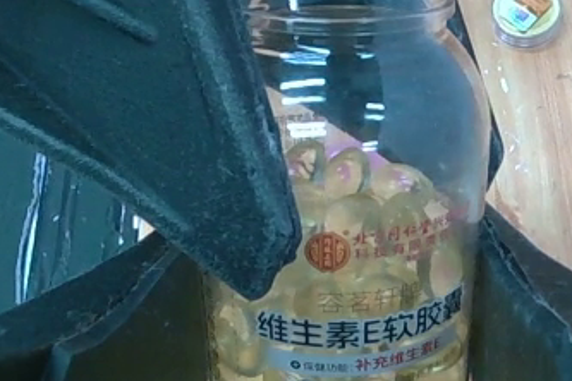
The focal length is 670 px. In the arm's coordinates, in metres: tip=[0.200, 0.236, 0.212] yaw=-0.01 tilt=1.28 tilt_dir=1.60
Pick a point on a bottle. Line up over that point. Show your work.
Bottle: pixel (337, 371)
Where the gripper would land: (344, 213)
Offset right in the picture ≈ 0.005 m
Offset up in the picture ≈ -0.036 m
Picture right, in the arm's axes = (cos(yaw), sin(yaw)) = (cos(-0.01), sin(-0.01)) = (1.000, -0.010)
Picture up, in the arm's axes = (-sin(yaw), cos(yaw)) = (0.010, 1.000)
Move = offset right × picture right + offset up × picture up = 0.005 × (1.000, -0.010) + (-0.036) × (0.010, 1.000) = (0.005, -0.036) m
Target = tip + move = (0.200, 0.236) + (0.005, -0.036) = (0.205, 0.200) m
Distance to move = √(0.005² + (-0.036)²) = 0.036 m
Lined up to begin with (within 0.02 m)? 0.036 ≥ 0.02, so no
